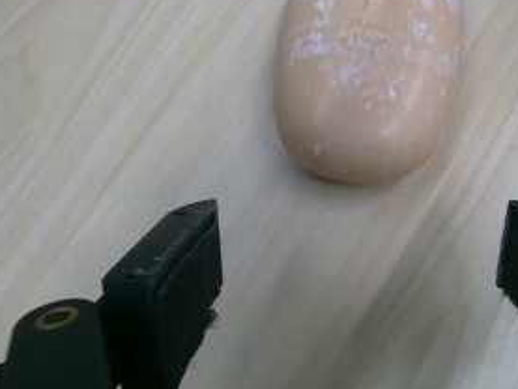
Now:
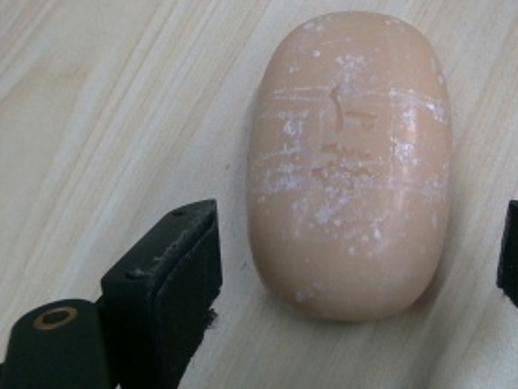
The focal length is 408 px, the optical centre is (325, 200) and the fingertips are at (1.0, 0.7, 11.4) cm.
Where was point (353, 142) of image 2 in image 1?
[377, 18]
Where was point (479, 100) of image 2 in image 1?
[490, 17]
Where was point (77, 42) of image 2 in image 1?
out of view
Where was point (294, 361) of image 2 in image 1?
[303, 225]
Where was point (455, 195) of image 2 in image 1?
[462, 92]
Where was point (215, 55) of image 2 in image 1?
out of view
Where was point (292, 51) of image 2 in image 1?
out of view
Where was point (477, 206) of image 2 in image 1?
[479, 108]
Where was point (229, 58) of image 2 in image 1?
out of view
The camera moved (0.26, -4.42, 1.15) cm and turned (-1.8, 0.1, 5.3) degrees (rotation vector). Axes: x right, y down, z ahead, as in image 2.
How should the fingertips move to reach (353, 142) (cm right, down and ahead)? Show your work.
In image 1: (377, 18)
Lens distortion: small
Corrected for the turn = (377, 18) rotated by (1.8, -0.1, -5.3) degrees = (359, -2)
Disparity in y = -2 − 142 = -144 px
Pixels from centre = -2 − 200 = -202 px
Depth = (focal length × move down − pixels from centre × move ahead) / disparity = (408 × (-4.42) − (-202) × 1.15) / (-144) = (-1803.36 − (-232.3)) / (-144) = -1571.06 / (-144) = 10.9 cm
Right of the camera = (x − centre x) × depth / focal length = (353 − 325) × 10.9 / 408 = 0.7 cm
Down from the camera = (y − centre y) × depth / focal length = (142 − 200) × 10.9 / 408 = -1.5 cm
Offset = (right, down, depth) − fingertips = (0.7, -1.5, 10.9) − (1.0, 0.7, 11.4) = (-0.3, -2.2, -0.5) cm
Would the fingertips close on that exact spot? no
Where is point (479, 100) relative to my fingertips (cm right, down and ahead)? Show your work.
In image 1: (490, 17)
Lens distortion: small
Corrected for the turn = (490, 17) rotated by (1.8, -0.1, -5.3) degrees = (473, -13)
Disparity in y = -13 − 100 = -113 px
Pixels from centre = -13 − 200 = -213 px
Depth = (focal length × move down − pixels from centre × move ahead) / disparity = (408 × (-4.42) − (-213) × 1.15) / (-113) = (-1803.36 − (-244.95)) / (-113) = -1558.41 / (-113) = 13.8 cm
Right of the camera = (x − centre x) × depth / focal length = (479 − 325) × 13.8 / 408 = 5.2 cm
Down from the camera = (y − centre y) × depth / focal length = (100 − 200) × 13.8 / 408 = -3.4 cm
Offset = (right, down, depth) − fingertips = (5.2, -3.4, 13.8) − (1.0, 0.7, 11.4) = (4.2, -4.1, 2.4) cm
Would the fingertips close on that exact spot? no
